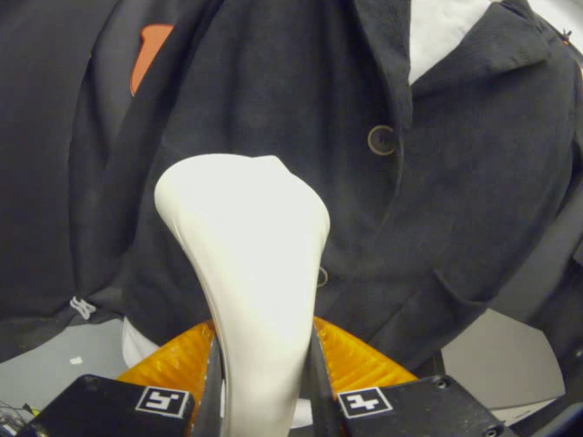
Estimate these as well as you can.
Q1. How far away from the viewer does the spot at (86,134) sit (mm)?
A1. Around 619 millimetres

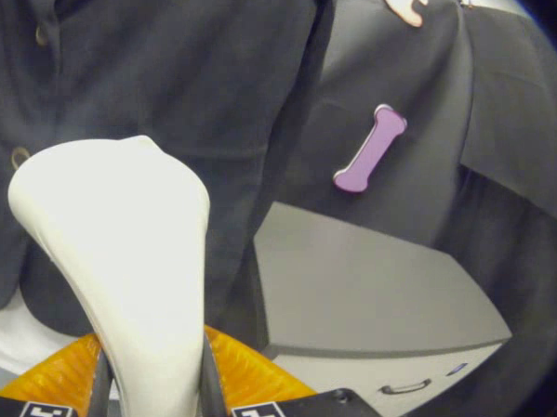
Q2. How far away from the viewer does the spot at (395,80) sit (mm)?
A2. Around 716 millimetres

